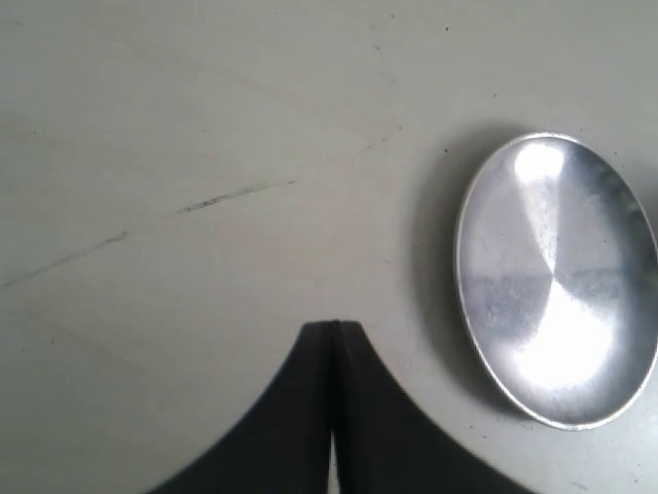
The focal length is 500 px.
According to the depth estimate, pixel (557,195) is 36.8 cm from the camera.
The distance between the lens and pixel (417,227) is 31.2 cm.
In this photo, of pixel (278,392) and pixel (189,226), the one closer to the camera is pixel (278,392).
